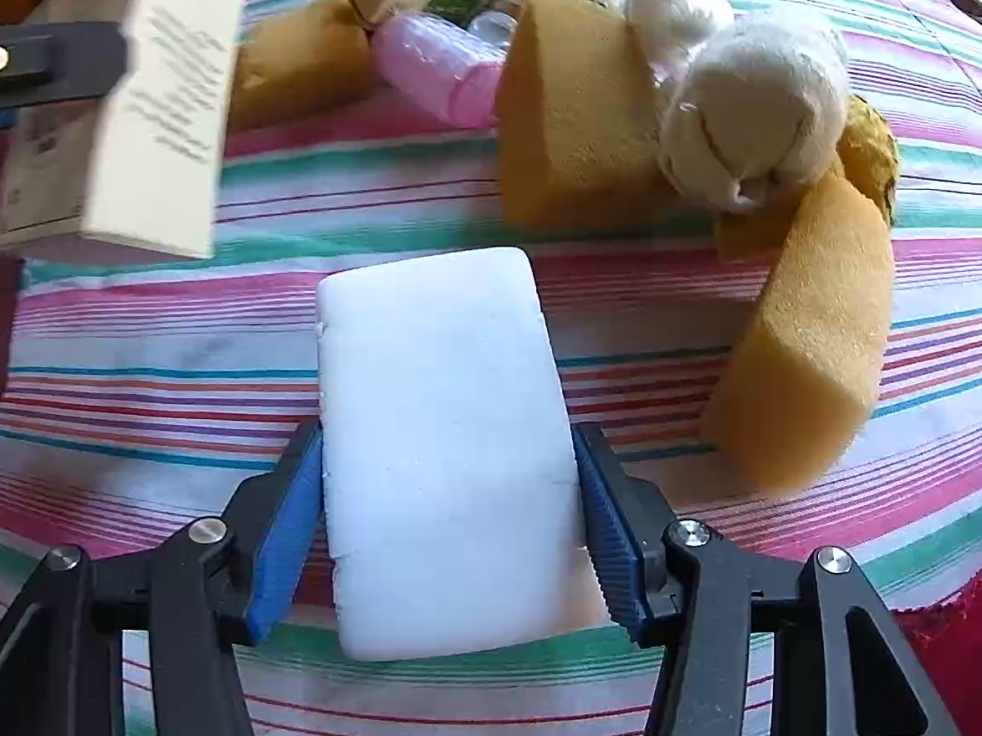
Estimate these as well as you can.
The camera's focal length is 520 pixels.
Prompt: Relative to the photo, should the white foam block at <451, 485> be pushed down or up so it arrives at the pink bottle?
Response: Up.

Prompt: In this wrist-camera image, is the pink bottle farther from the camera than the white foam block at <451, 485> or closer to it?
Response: Farther.

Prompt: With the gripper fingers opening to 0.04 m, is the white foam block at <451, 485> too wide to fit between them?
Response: Yes.

